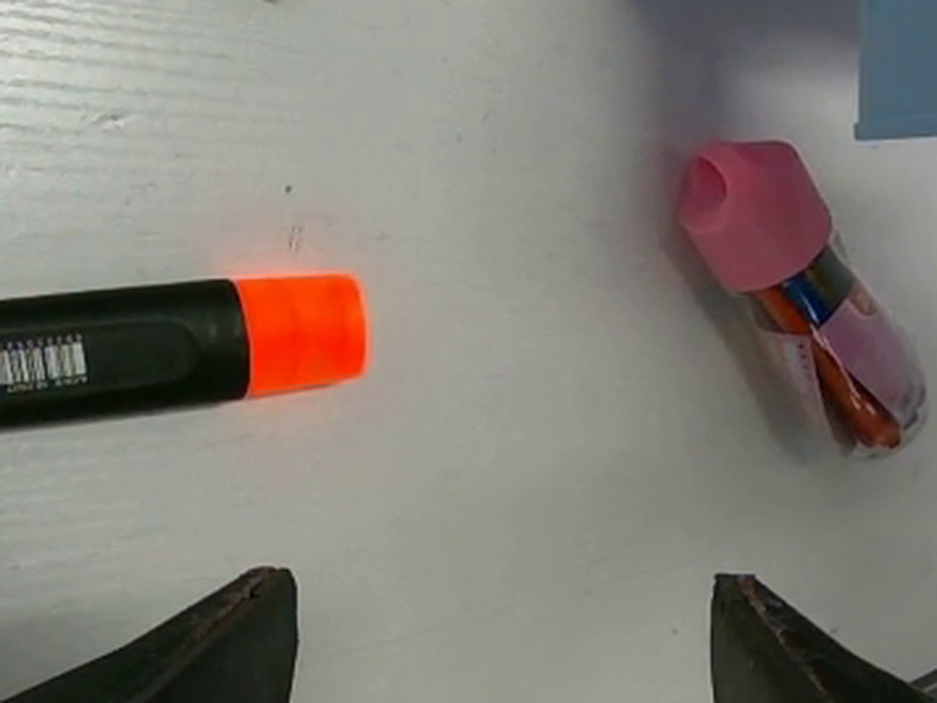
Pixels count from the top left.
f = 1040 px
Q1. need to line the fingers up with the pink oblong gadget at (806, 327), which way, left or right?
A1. right

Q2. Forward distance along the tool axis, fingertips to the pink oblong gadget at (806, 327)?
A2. approximately 176 mm

